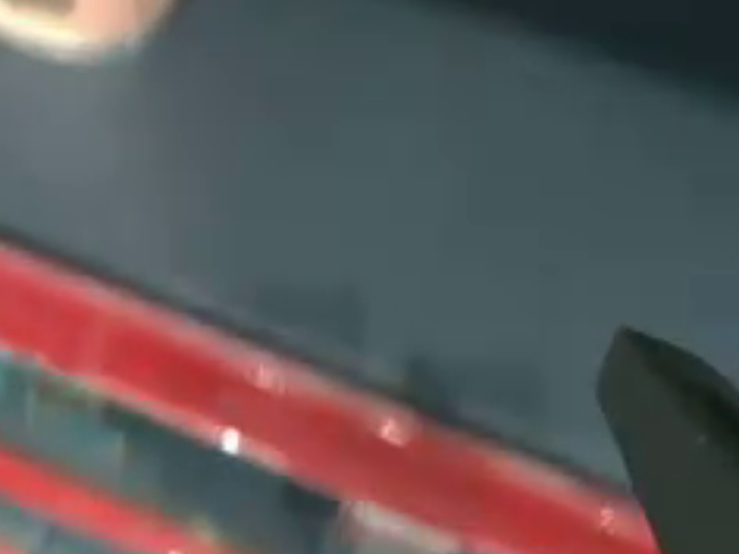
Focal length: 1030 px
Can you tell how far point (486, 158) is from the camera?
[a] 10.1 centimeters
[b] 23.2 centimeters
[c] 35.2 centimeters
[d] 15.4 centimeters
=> c
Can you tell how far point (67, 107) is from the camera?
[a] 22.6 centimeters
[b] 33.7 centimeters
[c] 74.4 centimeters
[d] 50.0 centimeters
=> b
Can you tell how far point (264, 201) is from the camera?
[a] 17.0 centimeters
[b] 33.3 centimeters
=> b
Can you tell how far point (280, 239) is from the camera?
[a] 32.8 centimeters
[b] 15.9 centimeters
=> a
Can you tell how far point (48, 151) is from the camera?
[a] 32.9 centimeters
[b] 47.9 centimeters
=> a
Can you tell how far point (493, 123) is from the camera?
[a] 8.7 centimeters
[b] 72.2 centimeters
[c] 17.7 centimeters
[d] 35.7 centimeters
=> d
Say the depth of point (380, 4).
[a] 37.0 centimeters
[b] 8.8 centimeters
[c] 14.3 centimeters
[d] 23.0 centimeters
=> a
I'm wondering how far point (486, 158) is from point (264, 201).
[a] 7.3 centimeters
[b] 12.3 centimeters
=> a
